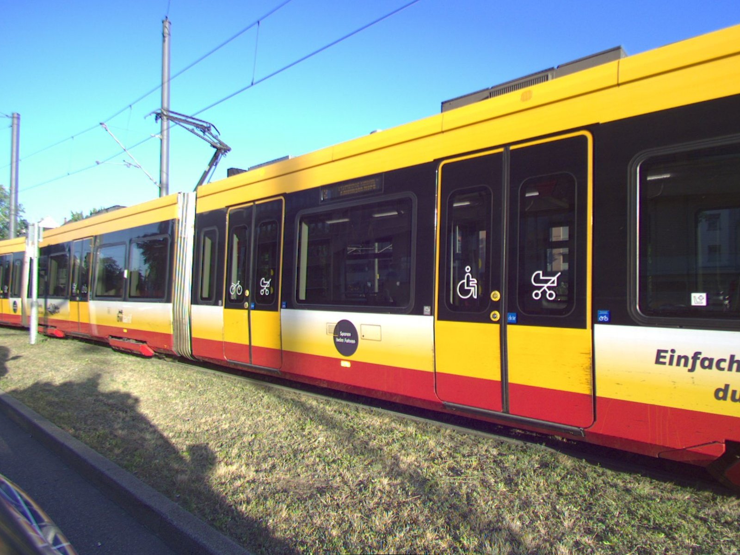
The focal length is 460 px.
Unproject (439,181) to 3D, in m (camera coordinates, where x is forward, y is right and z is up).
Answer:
(4.66, 0.70, 0.94)

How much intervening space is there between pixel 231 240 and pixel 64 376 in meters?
3.48

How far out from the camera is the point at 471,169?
174 inches

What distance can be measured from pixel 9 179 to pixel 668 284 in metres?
32.8

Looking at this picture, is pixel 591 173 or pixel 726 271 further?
pixel 591 173

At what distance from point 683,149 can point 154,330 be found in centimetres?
892

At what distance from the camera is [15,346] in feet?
40.2

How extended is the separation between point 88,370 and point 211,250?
293cm

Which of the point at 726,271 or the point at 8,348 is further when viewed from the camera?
the point at 8,348

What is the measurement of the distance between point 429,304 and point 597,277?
162cm

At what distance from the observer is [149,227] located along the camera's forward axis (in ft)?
31.1

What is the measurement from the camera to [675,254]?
3.16 meters

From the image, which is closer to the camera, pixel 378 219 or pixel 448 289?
pixel 448 289

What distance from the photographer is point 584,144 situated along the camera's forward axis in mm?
3592

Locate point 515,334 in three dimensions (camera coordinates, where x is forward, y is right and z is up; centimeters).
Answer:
(395, 127, -48)

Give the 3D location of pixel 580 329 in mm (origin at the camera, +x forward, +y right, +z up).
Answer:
(3564, 1658, -393)

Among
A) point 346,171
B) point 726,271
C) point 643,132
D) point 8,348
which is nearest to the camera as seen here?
point 726,271

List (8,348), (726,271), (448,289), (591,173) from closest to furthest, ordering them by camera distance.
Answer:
(726,271)
(591,173)
(448,289)
(8,348)

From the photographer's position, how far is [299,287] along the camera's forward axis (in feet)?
20.5

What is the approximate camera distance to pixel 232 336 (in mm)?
7161

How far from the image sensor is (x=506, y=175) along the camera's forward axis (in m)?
4.11

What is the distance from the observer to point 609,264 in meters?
3.48

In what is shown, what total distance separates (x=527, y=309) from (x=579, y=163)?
123 cm
